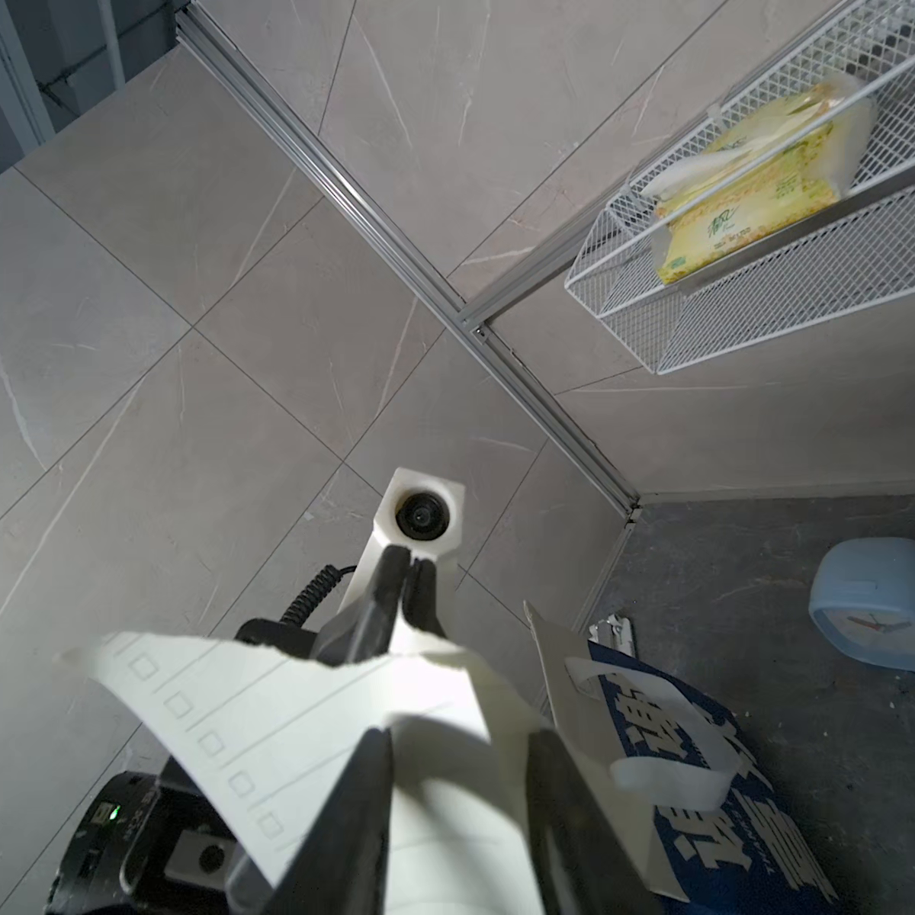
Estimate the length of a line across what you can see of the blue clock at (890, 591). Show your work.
Physical size ≈ 10.8 cm
Opposite edges: (882, 666), (896, 537)
Size in the image = √((896 - 882)² + (666 - 537)²) = 130 px
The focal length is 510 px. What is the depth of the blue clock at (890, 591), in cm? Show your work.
Distance = focal length × physical size / size in the image = 510 × 10.8 / 130 = 42.4 cm
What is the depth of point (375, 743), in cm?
8.7
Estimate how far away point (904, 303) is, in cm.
44.0
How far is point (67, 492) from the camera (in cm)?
59.5
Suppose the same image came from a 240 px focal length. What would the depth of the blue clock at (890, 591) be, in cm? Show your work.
Distance = focal length × physical size / size in the image = 240 × 10.8 / 130 = 19.9 cm
